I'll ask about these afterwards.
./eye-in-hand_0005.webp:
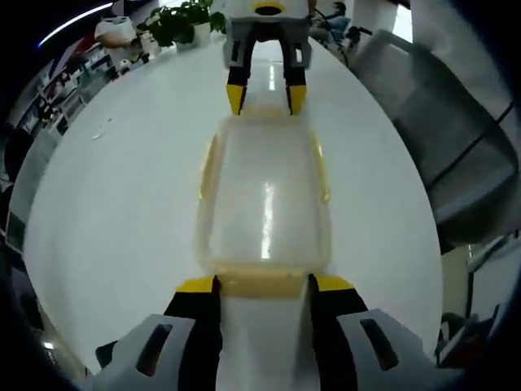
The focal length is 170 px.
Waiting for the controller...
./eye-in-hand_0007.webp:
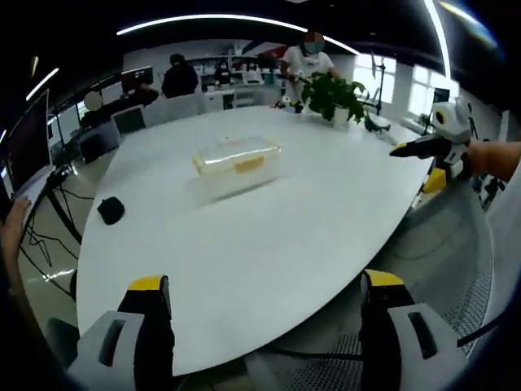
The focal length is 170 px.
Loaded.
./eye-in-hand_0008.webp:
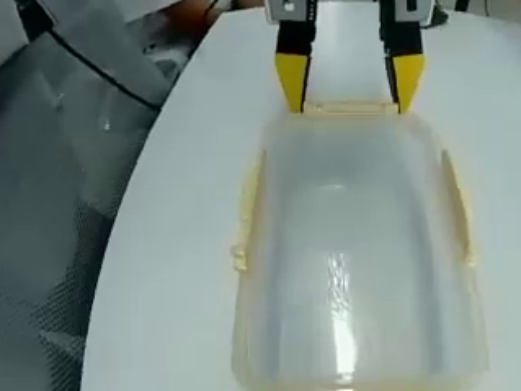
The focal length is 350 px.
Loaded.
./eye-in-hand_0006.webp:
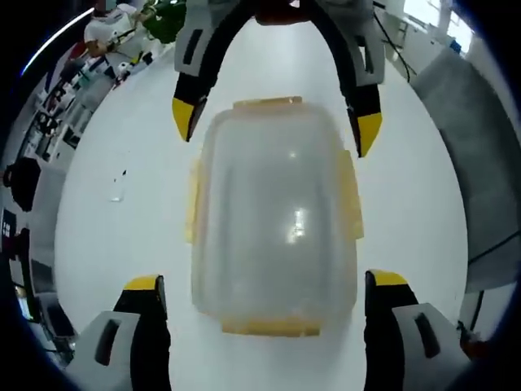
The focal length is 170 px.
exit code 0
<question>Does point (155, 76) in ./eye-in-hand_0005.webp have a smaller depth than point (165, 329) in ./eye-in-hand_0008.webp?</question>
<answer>no</answer>
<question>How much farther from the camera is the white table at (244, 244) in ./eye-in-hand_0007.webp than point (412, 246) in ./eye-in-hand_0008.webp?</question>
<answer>38 mm</answer>
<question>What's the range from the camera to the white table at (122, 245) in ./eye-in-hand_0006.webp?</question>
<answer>approx. 198 mm</answer>
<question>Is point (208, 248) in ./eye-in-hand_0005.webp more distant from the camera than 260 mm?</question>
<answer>no</answer>
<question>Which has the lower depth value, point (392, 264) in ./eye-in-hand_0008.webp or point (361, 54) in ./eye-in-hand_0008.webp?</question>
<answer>point (392, 264) in ./eye-in-hand_0008.webp</answer>
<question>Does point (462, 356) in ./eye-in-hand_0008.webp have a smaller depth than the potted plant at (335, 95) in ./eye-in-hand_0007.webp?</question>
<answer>yes</answer>
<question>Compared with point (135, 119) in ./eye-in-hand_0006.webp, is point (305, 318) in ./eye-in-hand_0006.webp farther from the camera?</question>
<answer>no</answer>
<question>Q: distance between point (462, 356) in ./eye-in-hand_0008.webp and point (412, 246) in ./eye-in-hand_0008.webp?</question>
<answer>approx. 86 mm</answer>
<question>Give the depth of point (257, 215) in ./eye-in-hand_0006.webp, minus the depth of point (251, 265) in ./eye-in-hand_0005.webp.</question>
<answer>51 mm</answer>
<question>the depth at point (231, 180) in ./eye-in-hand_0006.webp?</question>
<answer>approx. 198 mm</answer>
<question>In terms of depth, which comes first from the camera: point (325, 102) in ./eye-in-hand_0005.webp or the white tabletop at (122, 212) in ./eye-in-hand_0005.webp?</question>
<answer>the white tabletop at (122, 212) in ./eye-in-hand_0005.webp</answer>
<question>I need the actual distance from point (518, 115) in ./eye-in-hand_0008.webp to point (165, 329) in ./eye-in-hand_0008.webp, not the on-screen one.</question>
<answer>approx. 415 mm</answer>
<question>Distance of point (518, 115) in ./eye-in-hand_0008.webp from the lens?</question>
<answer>approx. 309 mm</answer>
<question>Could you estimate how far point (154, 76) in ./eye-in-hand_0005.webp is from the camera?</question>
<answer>approx. 359 mm</answer>
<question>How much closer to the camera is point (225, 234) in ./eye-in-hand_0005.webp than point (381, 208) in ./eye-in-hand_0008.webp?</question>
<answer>110 mm</answer>
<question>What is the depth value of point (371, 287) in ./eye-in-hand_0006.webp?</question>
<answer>approx. 76 mm</answer>
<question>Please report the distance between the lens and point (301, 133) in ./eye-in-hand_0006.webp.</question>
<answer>approx. 203 mm</answer>
